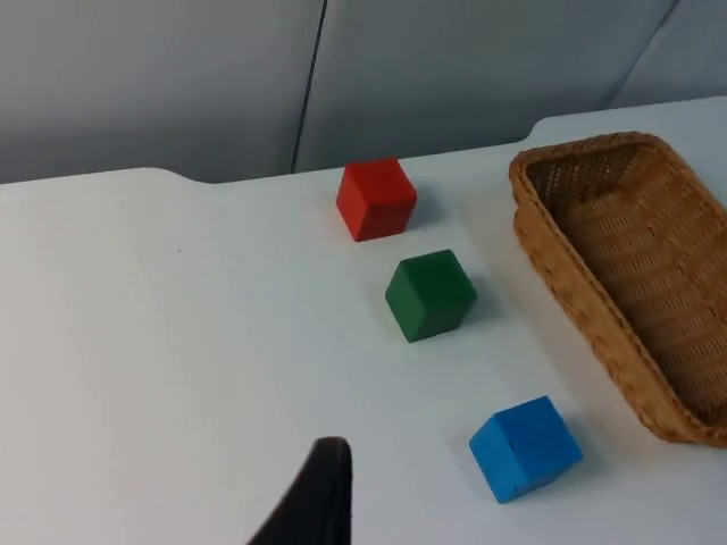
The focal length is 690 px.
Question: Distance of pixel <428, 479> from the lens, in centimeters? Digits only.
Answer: 50.7

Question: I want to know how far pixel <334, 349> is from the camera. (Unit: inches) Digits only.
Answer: 21.9

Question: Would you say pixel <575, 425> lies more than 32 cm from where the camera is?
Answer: yes

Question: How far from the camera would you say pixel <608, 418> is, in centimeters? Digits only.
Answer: 57.1

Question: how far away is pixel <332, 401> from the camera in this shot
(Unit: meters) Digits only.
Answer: 0.528

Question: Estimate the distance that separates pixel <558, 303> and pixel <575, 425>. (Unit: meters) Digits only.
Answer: 0.121

